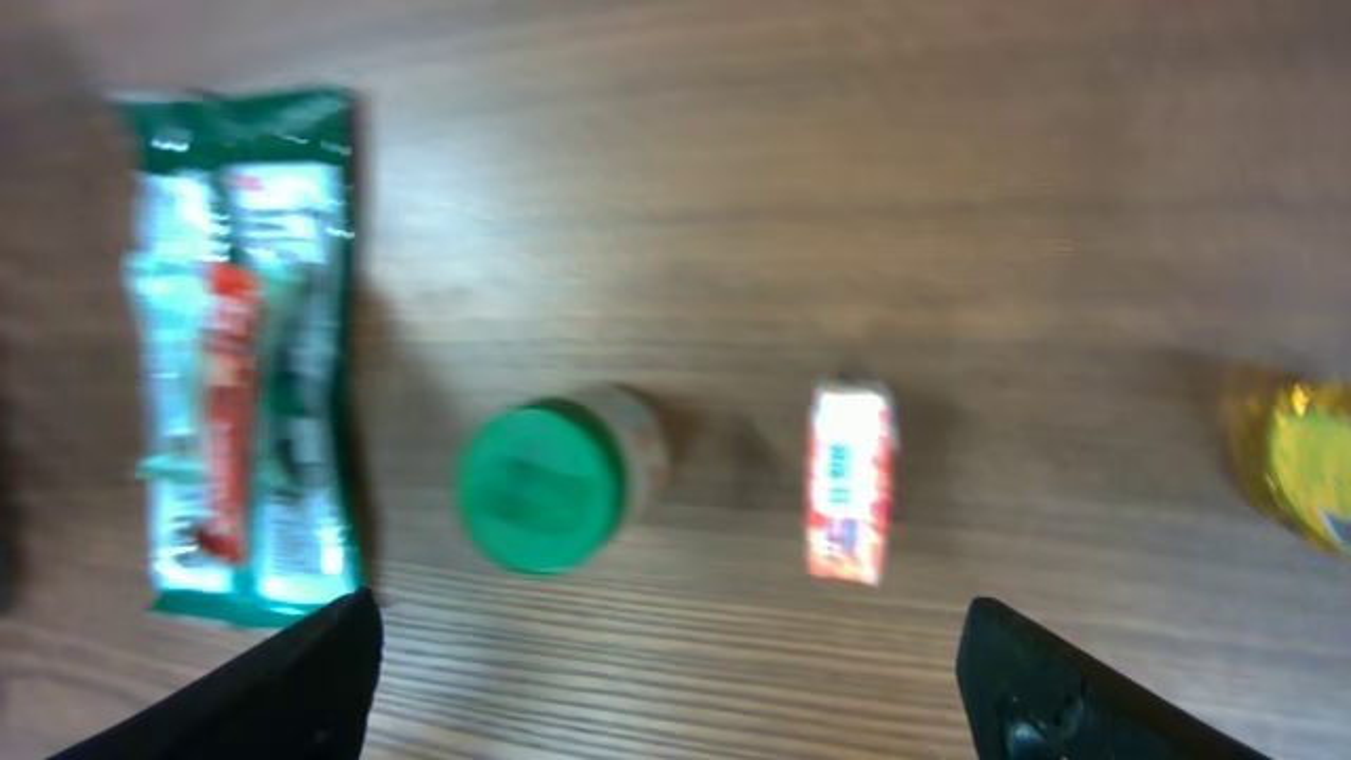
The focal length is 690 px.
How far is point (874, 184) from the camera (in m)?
0.294
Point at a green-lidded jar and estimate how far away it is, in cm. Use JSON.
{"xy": [564, 463], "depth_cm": 25.2}
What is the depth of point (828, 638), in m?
0.319
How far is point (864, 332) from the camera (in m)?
0.301
